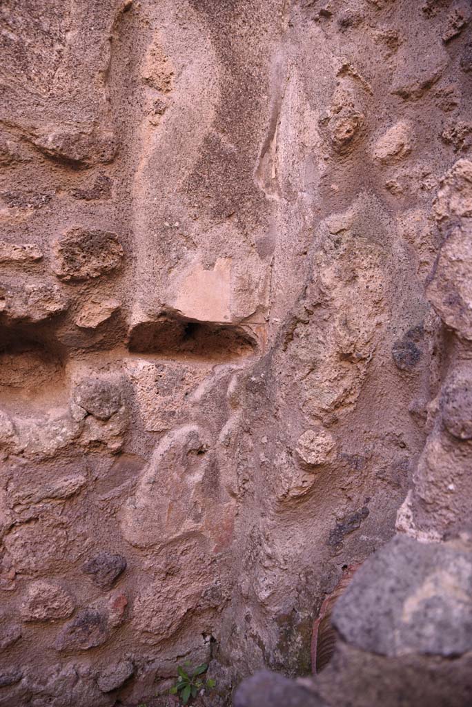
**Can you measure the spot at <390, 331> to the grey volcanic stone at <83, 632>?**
Around 3 ft, point to point.

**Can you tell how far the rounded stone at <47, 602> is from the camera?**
Somewhere near 5 ft.

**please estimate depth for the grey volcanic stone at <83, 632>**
Somewhere near 5 ft.

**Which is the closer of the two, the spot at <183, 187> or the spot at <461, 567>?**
Going with the spot at <461, 567>.

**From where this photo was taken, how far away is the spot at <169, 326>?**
Depth: 6 ft.

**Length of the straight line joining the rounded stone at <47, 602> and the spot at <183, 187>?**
Roughly 3 ft.

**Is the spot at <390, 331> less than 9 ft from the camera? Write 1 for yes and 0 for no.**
1

